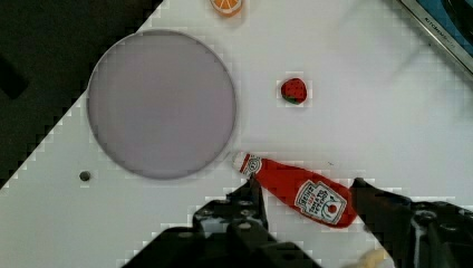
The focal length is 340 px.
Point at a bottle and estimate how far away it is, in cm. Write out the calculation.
Position in the image: (298, 190)
Opposite edges: (286, 204), (303, 168)
Size in pixels = sqrt((303 - 286)^2 + (204 - 168)^2) = 40 px
Physical size ≈ 6.3 cm
Distance = focal length * physical size / size in pixels = 340 * 6.3 / 40 = 53.5 cm
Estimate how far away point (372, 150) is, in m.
0.591
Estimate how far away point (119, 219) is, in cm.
57.4
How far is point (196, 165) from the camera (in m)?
0.574
